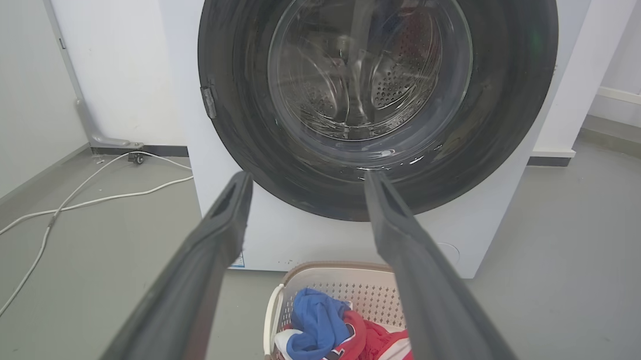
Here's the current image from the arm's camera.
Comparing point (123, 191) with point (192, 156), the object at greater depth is point (123, 191).
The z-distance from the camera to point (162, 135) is 114.7 centimetres.
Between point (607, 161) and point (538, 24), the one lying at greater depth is point (607, 161).
